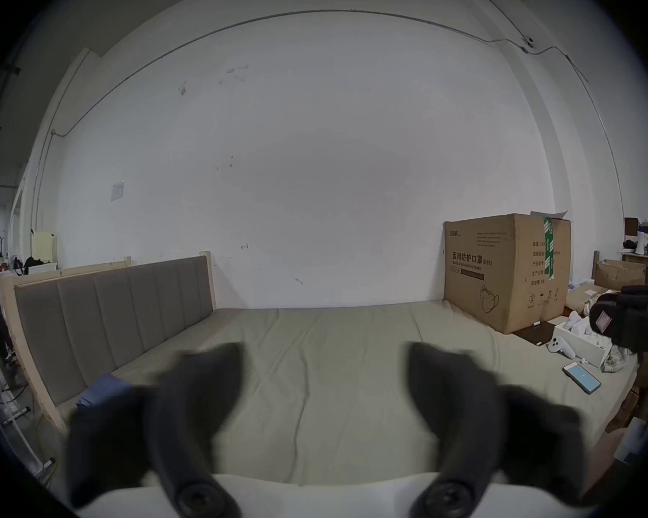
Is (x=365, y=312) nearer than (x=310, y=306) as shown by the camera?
Yes

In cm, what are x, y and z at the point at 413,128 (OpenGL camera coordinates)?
(59.5, 86.0, -112.0)

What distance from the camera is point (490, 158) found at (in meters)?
1.103

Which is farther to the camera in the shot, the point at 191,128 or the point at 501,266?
the point at 191,128

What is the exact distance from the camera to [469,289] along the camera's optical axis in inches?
36.16

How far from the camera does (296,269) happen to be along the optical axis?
1228 millimetres

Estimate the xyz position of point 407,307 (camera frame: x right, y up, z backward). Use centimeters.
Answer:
(47.4, -27.6, -111.0)

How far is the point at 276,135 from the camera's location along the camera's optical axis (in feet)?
3.794

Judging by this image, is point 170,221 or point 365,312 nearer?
point 365,312

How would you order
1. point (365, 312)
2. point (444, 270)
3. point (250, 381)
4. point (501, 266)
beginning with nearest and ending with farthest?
point (250, 381), point (501, 266), point (365, 312), point (444, 270)

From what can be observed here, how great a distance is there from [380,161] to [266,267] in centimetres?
95.0

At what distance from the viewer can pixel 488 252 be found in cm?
76.4

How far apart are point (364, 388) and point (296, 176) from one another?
1125 mm

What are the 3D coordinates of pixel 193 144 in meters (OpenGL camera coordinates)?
(-0.935, 0.819, -1.159)

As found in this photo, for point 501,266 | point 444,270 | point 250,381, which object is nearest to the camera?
point 250,381

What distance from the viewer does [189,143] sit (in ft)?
3.799

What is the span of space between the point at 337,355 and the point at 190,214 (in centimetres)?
126.1

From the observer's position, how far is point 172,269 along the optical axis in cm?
84.4

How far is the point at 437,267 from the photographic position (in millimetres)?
1200

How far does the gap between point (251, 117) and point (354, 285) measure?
1303 millimetres

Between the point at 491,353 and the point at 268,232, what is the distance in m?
1.244

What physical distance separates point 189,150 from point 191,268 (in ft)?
2.876

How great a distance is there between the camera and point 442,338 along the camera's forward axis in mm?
697
